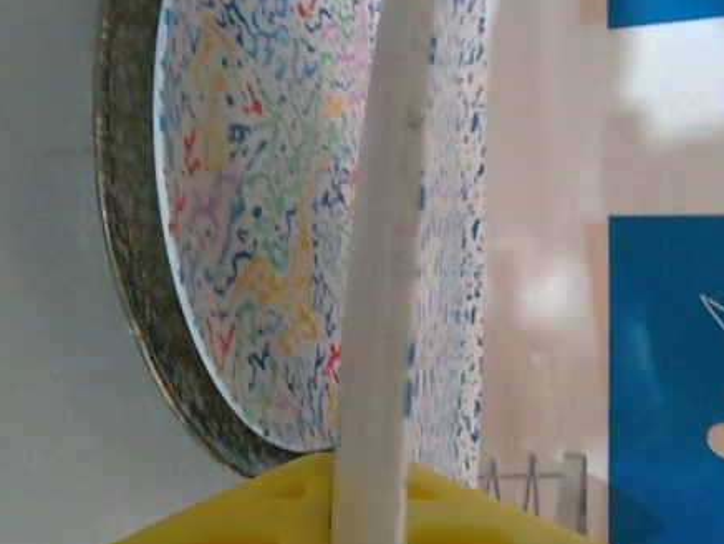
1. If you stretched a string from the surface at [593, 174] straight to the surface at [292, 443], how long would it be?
approximately 29.5 cm
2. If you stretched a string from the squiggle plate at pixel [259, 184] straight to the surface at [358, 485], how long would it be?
approximately 16.0 cm
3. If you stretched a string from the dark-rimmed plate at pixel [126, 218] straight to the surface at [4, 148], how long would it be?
approximately 3.2 cm
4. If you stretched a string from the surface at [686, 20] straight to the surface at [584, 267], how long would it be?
approximately 17.4 cm
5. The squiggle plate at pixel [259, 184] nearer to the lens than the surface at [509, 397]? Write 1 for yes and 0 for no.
1
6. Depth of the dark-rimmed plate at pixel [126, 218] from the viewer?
approximately 16.2 cm
